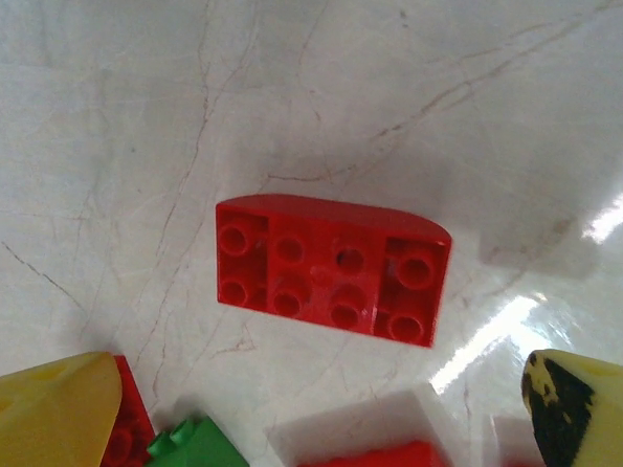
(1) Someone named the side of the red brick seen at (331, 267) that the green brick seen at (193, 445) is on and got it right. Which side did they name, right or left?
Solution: left
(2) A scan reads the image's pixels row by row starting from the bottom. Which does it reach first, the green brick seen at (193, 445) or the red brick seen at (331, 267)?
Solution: the green brick
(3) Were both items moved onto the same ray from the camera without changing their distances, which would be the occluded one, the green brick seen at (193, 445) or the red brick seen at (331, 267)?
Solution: the green brick
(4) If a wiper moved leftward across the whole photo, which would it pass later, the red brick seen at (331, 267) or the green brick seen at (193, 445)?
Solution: the green brick
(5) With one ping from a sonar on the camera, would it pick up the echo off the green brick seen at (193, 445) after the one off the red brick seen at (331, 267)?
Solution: yes
